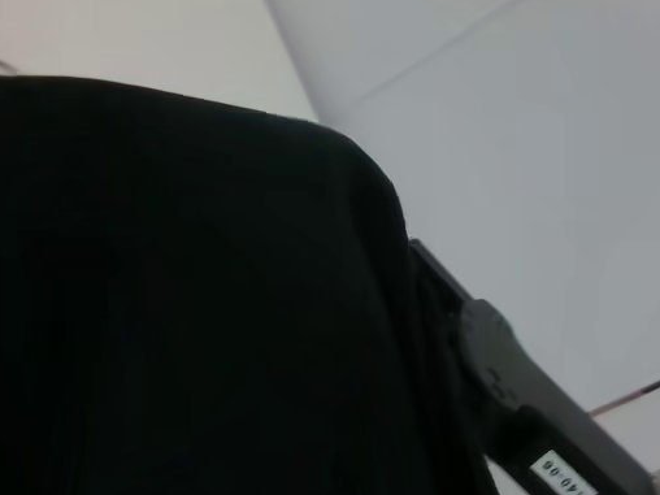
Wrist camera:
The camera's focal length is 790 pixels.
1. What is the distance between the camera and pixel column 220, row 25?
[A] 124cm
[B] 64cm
B
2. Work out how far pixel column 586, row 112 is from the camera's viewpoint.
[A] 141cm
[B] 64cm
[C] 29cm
B
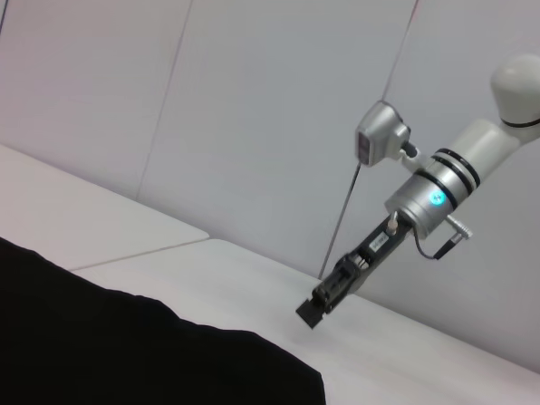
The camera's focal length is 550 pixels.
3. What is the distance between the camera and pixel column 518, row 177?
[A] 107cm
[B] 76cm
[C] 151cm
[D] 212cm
B
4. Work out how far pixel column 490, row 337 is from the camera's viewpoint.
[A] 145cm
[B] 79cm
B
